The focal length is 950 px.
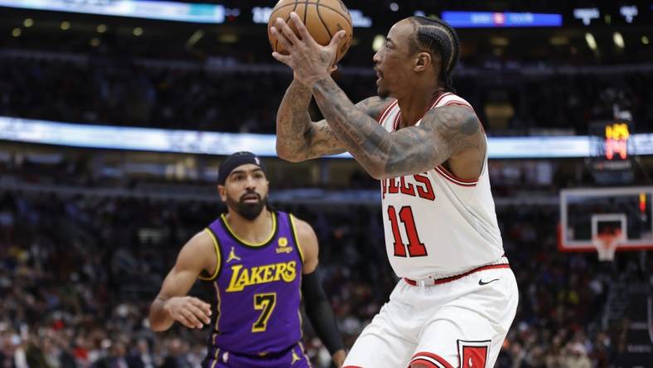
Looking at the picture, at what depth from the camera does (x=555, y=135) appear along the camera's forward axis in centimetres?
2711

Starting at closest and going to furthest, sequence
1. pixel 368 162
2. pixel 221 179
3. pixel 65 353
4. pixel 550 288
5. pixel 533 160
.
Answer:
pixel 368 162 → pixel 221 179 → pixel 65 353 → pixel 550 288 → pixel 533 160

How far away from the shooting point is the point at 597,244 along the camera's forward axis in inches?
575

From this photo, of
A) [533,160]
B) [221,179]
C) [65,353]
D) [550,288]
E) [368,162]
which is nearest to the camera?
[368,162]

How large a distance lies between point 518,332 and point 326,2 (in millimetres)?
15886

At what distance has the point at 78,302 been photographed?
2009cm

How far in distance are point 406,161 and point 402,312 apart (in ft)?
2.77

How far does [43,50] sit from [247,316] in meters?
24.0

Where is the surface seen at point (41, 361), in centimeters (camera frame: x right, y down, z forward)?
(-419, 261, 1387)

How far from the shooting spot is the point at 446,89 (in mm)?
4410

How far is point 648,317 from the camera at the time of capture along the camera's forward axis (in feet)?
39.1

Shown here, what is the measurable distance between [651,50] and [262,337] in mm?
25932

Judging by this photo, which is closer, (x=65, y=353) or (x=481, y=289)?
(x=481, y=289)

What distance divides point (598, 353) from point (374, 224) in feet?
36.8

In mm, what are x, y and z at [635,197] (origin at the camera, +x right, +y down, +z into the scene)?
(4584, 203, 14039)

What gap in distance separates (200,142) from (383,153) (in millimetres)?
23053

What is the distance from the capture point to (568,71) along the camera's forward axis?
97.2ft

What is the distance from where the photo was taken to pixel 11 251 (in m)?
22.0

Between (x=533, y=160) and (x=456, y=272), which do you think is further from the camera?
(x=533, y=160)

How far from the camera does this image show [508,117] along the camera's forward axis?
29656mm

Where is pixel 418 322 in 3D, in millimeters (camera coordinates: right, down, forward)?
(410, 621, 4230)

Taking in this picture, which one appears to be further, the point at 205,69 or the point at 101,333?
the point at 205,69

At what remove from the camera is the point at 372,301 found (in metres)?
22.6
